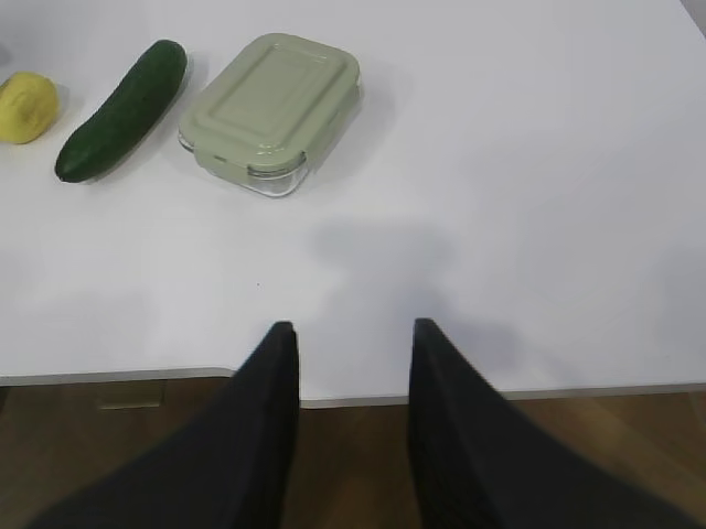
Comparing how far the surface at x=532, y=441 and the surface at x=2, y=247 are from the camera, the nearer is the surface at x=532, y=441.
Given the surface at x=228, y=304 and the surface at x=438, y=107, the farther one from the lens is the surface at x=438, y=107.
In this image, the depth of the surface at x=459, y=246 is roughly 398 millimeters.
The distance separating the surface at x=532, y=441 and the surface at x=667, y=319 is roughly 343 millimeters.
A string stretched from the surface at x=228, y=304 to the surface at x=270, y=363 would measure 290 millimeters.
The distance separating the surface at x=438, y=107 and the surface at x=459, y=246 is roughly 147 millimeters.
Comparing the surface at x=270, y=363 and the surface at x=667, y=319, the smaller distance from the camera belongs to the surface at x=270, y=363.
